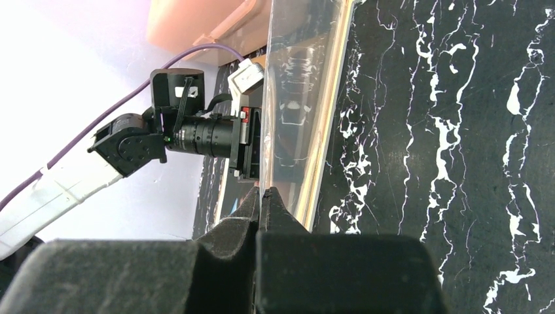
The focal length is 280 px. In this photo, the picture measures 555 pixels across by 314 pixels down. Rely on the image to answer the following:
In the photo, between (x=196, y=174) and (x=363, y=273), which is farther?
(x=196, y=174)

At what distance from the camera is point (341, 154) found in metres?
0.39

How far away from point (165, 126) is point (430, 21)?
350 millimetres

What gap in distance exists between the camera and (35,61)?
2.112 ft

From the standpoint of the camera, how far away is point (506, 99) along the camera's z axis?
0.23 meters

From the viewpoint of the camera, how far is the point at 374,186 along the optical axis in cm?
33.5

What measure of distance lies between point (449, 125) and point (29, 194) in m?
0.48

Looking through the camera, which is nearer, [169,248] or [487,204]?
[169,248]

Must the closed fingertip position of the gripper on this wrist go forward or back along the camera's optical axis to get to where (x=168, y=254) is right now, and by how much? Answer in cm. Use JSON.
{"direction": "back", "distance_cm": 11.7}

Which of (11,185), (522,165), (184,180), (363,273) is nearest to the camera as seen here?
(363,273)

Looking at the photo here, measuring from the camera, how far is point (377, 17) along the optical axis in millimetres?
365

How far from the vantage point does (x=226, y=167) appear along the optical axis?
698 mm

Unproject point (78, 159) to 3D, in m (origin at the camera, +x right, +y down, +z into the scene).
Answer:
(-0.250, 0.000, 0.352)

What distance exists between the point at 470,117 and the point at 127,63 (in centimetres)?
78.8

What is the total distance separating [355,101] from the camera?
1.240 ft

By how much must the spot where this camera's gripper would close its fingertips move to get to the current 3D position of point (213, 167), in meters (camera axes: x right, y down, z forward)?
(-0.171, 0.004, 0.634)

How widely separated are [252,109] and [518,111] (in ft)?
0.92

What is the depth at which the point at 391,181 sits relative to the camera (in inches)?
12.44

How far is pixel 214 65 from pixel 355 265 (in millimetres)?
890

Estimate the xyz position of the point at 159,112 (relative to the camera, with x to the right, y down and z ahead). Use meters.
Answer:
(-0.160, -0.064, 0.382)

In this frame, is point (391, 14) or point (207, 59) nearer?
point (391, 14)

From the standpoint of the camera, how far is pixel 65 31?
0.67 metres

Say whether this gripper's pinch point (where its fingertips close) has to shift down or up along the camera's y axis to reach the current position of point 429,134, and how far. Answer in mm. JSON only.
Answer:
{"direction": "up", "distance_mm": 44}

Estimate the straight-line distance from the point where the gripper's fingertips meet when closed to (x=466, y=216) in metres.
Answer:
0.20

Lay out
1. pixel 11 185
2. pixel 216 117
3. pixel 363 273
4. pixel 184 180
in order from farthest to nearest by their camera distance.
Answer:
1. pixel 184 180
2. pixel 11 185
3. pixel 216 117
4. pixel 363 273

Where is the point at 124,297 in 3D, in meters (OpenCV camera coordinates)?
(-0.016, 0.014, 0.029)

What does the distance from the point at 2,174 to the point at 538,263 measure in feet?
2.98
